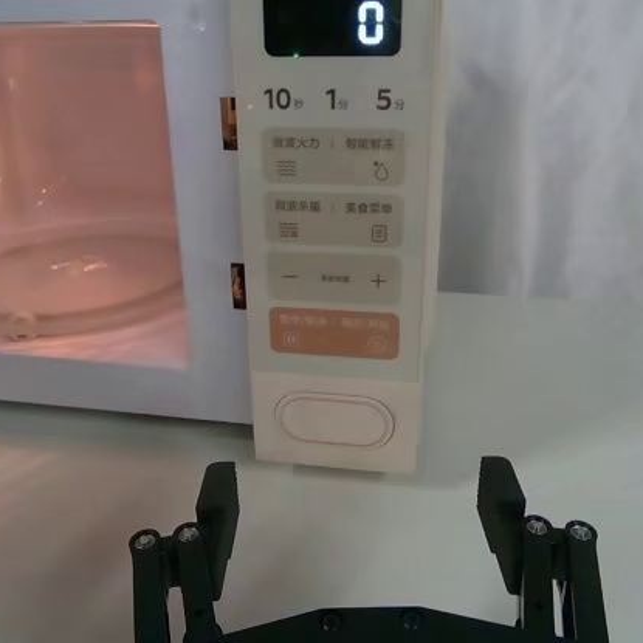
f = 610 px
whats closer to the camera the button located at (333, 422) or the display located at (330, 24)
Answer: The display
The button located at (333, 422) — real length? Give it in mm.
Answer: 57 mm
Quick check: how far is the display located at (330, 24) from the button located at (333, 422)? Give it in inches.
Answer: 6.9 in
